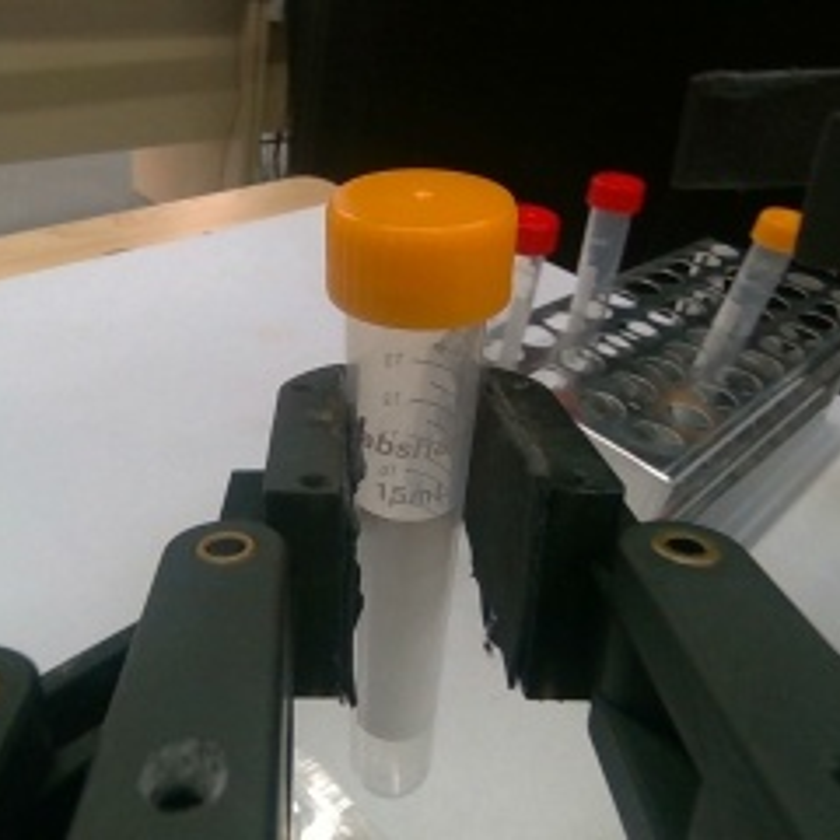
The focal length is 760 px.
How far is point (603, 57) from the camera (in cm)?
106.4
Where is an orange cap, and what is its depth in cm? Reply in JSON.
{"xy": [418, 236], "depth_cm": 7.0}
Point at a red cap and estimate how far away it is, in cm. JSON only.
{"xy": [614, 190], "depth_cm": 31.3}
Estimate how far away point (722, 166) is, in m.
0.171
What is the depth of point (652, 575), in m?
0.063
